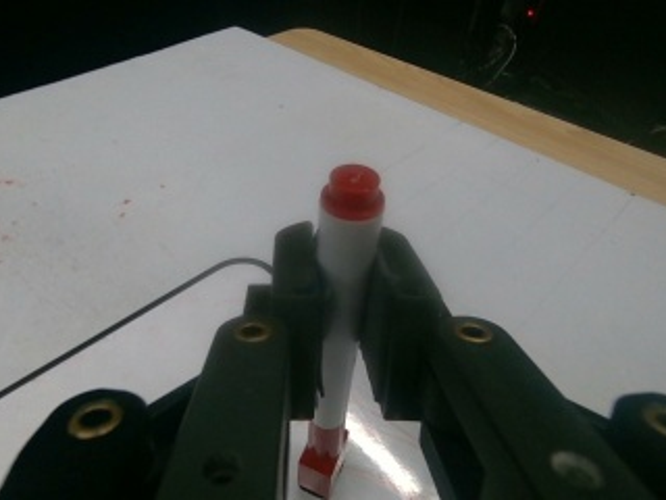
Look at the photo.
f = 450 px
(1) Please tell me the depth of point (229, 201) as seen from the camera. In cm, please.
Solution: The camera is 26.3 centimeters from point (229, 201).
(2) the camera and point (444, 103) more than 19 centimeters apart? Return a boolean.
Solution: true
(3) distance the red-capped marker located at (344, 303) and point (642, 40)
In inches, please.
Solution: I'd say 68.0 inches.
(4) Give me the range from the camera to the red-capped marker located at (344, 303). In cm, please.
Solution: Roughly 9.2 centimeters from the viewpoint.
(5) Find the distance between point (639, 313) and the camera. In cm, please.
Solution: It's roughly 22.0 centimeters from the lens.
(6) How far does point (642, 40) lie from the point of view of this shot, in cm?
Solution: It's roughly 141.1 centimeters from the lens.
